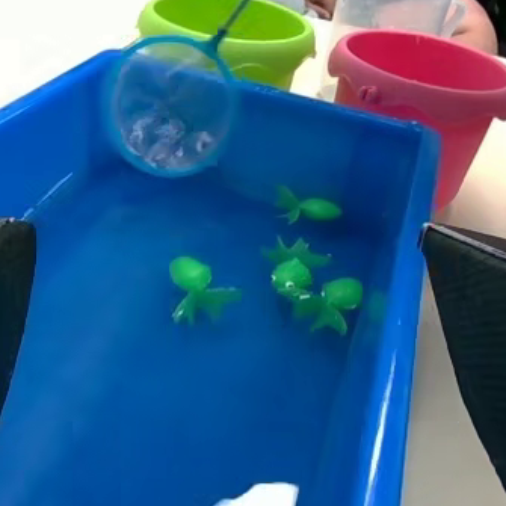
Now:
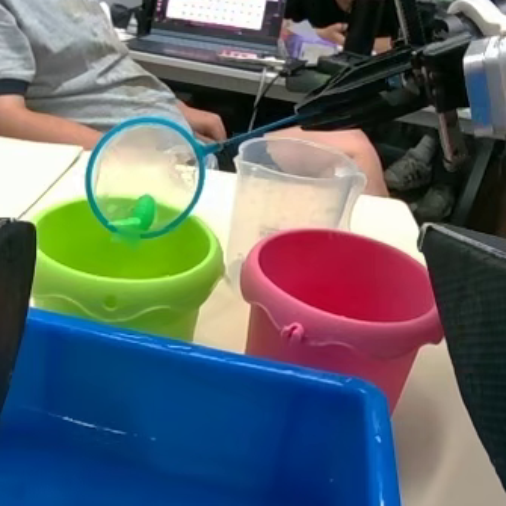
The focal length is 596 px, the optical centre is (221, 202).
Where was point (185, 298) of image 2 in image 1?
[276, 61]
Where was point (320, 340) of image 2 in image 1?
[393, 100]
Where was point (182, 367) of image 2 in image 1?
[269, 109]
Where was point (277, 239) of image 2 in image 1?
[366, 34]
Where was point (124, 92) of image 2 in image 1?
out of view
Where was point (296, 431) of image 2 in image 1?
[362, 167]
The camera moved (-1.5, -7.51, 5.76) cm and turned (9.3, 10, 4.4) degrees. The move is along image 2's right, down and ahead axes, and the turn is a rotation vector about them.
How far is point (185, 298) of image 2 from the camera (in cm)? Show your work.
Same point in image 1: (276, 61)
Lens distortion: small
With the camera's turn undone = (276, 61) rotated by (-9.3, -10, -4.4) degrees = (164, 161)
Parallax in y = 161 - 298 = -137 px
Pixels from centre = 161 - 202 = -41 px
Depth = (focal length * move down - pixels from centre * move ahead) / parallax = (596 * (-7.51) - (-41) * 5.76) / (-137) = (-4475.96 - (-236.16)) / (-137) = -4239.8 / (-137) = 30.9 cm
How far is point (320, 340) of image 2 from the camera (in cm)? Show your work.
Same point in image 1: (393, 100)
Lens distortion: small
With the camera's turn undone = (393, 100) rotated by (-9.3, -10, -4.4) degrees = (279, 191)
Parallax in y = 191 - 340 = -149 px
Pixels from centre = 191 - 202 = -11 px
Depth = (focal length * move down - pixels from centre * move ahead) / parallax = (596 * (-7.51) - (-11) * 5.76) / (-149) = (-4475.96 - (-63.36)) / (-149) = -4412.6 / (-149) = 29.6 cm
